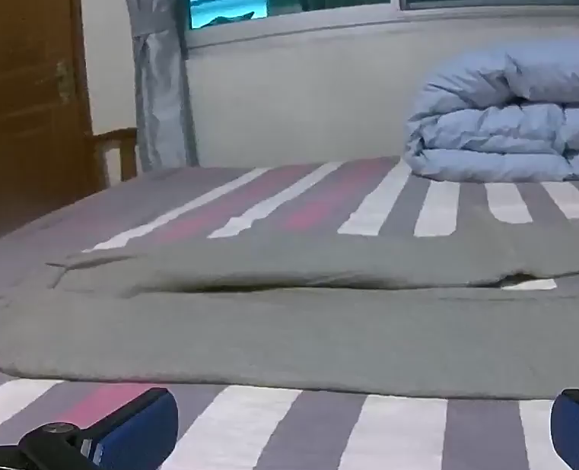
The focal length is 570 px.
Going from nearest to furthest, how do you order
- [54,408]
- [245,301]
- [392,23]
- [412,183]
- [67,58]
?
[54,408]
[245,301]
[412,183]
[392,23]
[67,58]

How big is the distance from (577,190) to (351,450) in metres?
0.729

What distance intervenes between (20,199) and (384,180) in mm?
1860

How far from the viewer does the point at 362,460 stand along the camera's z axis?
0.972ft

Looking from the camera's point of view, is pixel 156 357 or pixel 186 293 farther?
pixel 186 293

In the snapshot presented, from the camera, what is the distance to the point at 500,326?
0.432 metres

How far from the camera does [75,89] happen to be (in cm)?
214.5

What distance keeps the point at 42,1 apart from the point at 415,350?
2.279m

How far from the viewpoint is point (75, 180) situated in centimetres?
224.7

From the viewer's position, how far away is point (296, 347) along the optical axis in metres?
0.446

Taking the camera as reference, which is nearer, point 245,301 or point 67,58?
point 245,301

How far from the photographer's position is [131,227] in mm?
1013

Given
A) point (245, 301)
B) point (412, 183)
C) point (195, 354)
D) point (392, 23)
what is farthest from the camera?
point (392, 23)

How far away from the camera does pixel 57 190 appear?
2.280m

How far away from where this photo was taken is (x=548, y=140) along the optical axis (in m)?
0.967

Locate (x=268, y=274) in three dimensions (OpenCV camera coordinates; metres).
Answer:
(-0.021, 0.040, 0.580)

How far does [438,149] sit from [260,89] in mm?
1106

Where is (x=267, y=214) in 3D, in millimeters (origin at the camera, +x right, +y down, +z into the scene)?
(-37, -33, 942)

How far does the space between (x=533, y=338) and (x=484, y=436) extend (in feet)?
0.441

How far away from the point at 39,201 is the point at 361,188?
176.8cm

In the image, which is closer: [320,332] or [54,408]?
[54,408]

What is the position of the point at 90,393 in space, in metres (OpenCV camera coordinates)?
(-0.156, 0.119, 0.410)

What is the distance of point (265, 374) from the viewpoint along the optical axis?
408mm
